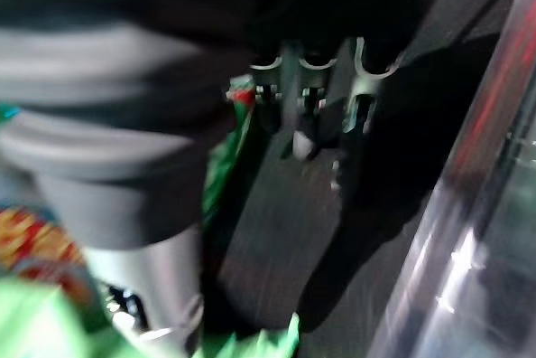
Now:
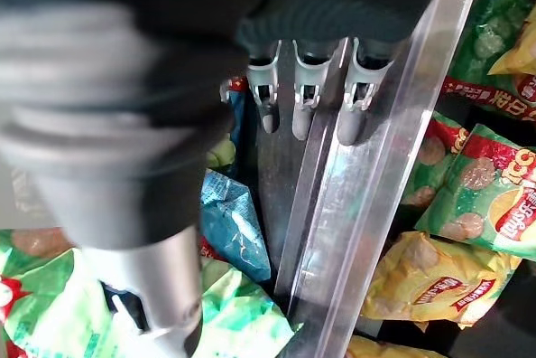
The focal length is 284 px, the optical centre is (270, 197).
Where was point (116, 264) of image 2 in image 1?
on the gripper
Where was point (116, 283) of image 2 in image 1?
on the gripper
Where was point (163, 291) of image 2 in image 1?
on the gripper
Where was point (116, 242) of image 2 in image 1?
on the gripper
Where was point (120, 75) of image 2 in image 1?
on the gripper
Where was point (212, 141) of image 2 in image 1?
on the gripper
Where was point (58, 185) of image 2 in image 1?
on the gripper
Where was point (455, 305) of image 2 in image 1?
out of view
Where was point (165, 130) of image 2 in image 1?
on the gripper
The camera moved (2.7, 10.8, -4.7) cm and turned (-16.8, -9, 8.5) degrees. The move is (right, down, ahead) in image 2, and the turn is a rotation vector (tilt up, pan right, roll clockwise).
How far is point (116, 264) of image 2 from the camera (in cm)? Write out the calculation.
Match in image 1: it moves with the camera, so can't triangulate
Depth ≈ 6.4 cm
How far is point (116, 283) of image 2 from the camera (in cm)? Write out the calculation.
Match in image 1: it moves with the camera, so can't triangulate
Depth ≈ 6.7 cm
